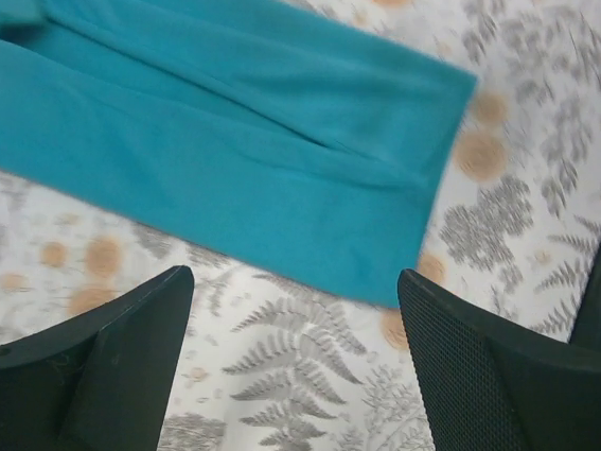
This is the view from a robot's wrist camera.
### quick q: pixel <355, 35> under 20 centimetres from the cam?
no

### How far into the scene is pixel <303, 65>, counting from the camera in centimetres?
34 centimetres

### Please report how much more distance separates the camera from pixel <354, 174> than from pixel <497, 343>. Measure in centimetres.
24 centimetres

